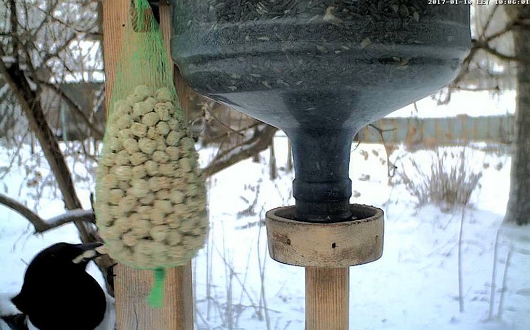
Report the depth value at the thin twig at pixel (493, 278). In m, please. 3.17
How far does the camera sit from the bare tree branch at pixel (241, 151) in m? 2.93
whats closer to the camera point (395, 274) or point (235, 56) point (235, 56)
Can you tell how far point (496, 275) is from the camera in m? 3.31
